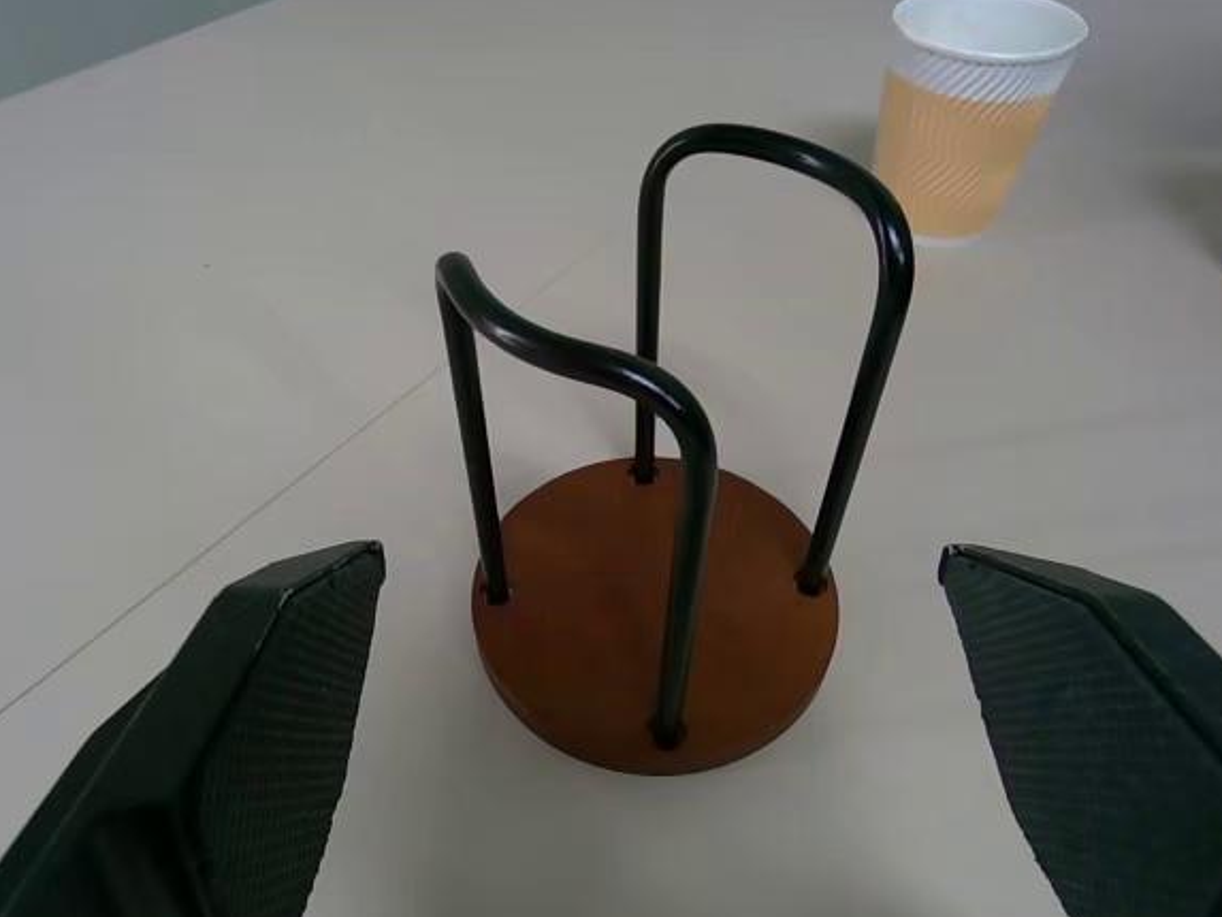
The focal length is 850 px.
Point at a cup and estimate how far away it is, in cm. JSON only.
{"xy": [977, 71], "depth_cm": 31.0}
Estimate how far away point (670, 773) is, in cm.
20.7
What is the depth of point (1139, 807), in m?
0.068
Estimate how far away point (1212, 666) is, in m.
0.068
